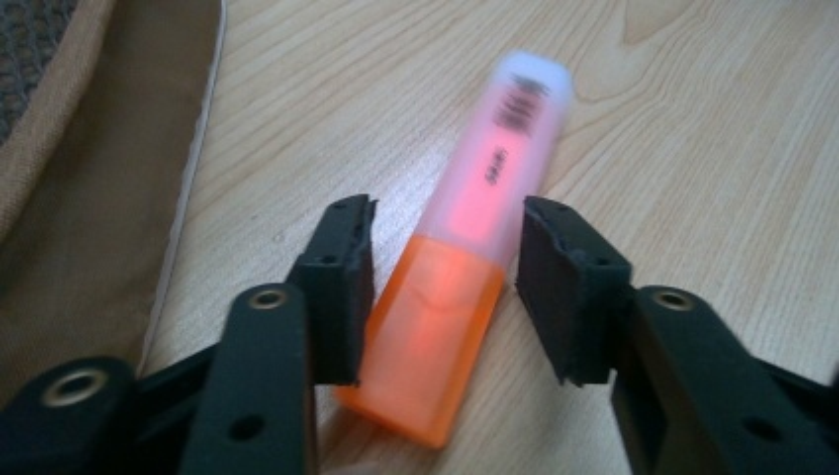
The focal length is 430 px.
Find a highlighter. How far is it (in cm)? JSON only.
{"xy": [466, 258], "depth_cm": 9.8}
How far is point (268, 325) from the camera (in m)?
0.065
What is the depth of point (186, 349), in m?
0.098
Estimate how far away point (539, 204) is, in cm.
9.8
